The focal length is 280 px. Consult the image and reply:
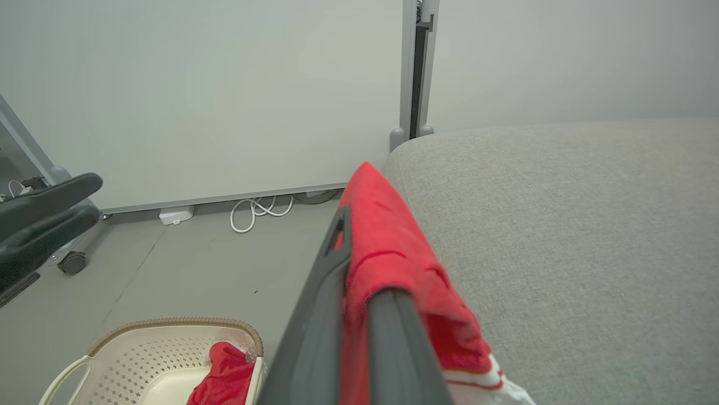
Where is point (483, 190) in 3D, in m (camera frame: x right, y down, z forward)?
(0.149, -0.012, 0.322)

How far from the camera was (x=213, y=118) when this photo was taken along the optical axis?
679 mm

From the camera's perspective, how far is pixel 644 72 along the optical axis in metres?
0.674

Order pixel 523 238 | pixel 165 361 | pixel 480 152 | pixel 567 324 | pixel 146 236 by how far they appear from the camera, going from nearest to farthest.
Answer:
1. pixel 567 324
2. pixel 523 238
3. pixel 480 152
4. pixel 165 361
5. pixel 146 236

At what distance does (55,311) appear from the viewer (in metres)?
0.637

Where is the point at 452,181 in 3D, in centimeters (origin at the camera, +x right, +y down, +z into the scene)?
(12.2, -2.4, 34.9)

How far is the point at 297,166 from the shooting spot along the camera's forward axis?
785mm

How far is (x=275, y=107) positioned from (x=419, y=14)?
0.391 meters

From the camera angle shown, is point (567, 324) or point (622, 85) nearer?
point (567, 324)

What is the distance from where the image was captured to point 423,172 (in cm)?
38.4

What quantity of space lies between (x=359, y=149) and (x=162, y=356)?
0.627 meters

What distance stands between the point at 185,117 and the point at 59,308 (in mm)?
577

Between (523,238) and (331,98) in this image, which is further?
(331,98)

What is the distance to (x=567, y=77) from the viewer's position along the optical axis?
67.7 cm

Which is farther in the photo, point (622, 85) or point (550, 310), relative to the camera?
point (622, 85)

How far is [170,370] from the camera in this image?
0.493 metres

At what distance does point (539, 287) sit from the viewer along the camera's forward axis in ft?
0.720

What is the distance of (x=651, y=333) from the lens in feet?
0.587

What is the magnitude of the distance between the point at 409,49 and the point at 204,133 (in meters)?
0.547

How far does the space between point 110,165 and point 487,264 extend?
945 mm

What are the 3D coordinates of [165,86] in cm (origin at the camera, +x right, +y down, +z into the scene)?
(-44.5, -26.4, 62.1)

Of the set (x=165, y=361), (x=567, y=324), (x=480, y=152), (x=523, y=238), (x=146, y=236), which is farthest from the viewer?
(x=146, y=236)

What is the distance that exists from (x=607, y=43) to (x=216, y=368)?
107.3 centimetres
